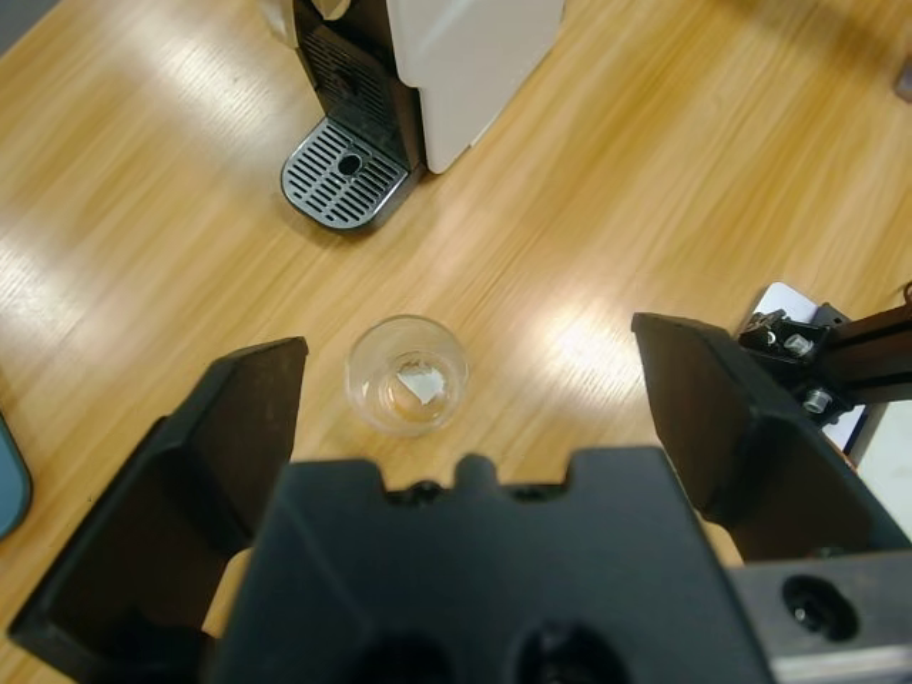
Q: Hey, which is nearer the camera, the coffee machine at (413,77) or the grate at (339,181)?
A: The coffee machine
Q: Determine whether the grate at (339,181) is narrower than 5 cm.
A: No
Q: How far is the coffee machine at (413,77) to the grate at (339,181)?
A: 10.8 cm
